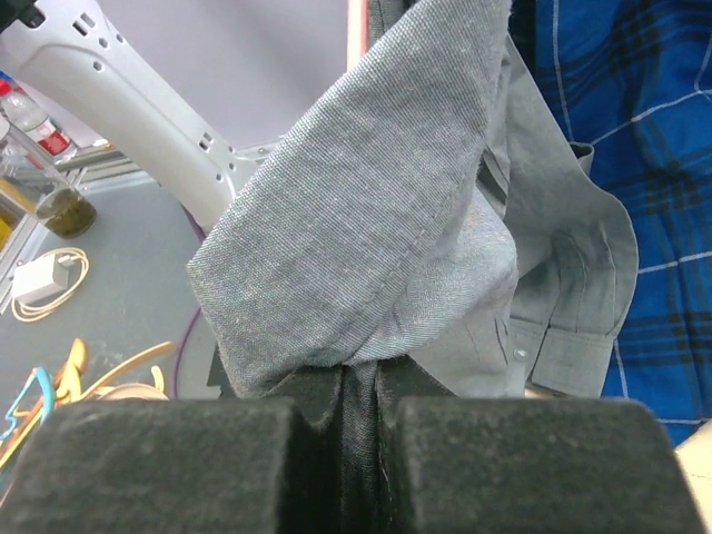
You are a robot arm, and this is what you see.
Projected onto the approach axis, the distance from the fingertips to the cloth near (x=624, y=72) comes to 9.5 inches.
